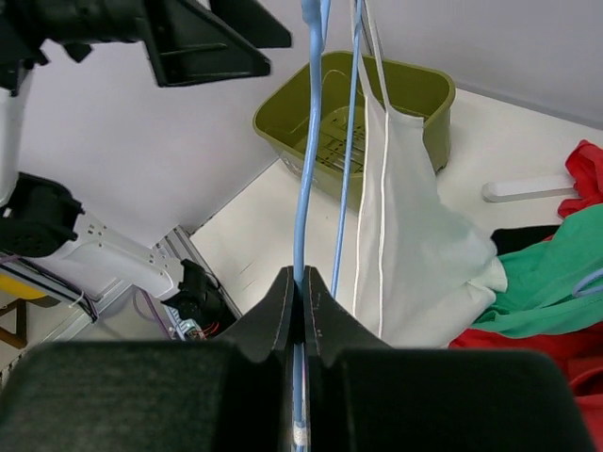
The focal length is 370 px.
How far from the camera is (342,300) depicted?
26.08 inches

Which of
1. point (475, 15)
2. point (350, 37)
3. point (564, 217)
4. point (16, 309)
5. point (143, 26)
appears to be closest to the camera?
point (143, 26)

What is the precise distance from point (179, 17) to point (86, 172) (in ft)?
2.049

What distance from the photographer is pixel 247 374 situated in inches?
1.66

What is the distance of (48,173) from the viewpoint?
2.395ft

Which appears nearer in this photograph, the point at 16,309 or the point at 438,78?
the point at 438,78

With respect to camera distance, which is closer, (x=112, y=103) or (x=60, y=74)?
(x=60, y=74)

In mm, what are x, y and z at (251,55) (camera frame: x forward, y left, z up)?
(274, 39, 132)

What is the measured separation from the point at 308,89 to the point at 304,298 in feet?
2.769

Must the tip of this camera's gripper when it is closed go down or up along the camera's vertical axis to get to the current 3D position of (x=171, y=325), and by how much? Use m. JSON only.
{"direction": "down", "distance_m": 0.186}

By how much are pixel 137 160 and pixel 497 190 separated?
0.740 meters

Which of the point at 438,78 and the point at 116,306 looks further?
the point at 116,306

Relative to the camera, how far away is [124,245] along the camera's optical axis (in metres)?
0.557

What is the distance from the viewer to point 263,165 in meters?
1.007

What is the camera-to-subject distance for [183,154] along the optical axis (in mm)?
874

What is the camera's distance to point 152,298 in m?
0.861

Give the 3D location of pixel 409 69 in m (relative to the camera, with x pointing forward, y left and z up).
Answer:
(0.703, -0.205, 0.311)

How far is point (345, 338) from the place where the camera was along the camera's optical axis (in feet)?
0.256

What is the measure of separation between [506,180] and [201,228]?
69.2 centimetres

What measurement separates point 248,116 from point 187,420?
950 mm

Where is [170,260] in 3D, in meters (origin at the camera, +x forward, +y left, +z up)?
(0.626, 0.226, -0.050)

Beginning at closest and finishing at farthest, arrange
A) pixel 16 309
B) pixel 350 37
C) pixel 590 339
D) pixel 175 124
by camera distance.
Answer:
1. pixel 590 339
2. pixel 175 124
3. pixel 350 37
4. pixel 16 309

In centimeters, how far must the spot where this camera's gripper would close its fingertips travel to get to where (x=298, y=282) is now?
2.7

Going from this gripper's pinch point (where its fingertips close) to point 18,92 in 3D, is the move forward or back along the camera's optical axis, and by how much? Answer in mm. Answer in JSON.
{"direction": "forward", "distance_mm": 191}

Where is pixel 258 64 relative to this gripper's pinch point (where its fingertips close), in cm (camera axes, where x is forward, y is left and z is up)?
(12.9, 3.2, 14.4)

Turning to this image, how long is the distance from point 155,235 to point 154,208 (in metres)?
0.081

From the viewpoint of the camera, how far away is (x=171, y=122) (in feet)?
2.686
